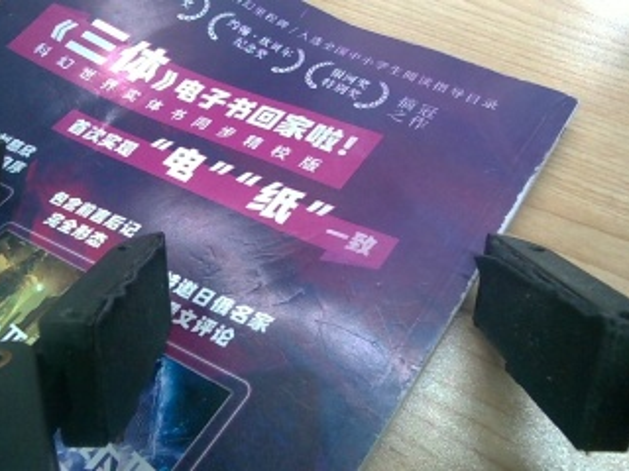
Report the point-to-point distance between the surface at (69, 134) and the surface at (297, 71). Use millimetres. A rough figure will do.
76
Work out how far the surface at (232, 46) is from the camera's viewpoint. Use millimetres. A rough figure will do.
147
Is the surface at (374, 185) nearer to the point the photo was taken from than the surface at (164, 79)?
yes
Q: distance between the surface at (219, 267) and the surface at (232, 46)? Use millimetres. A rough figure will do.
85
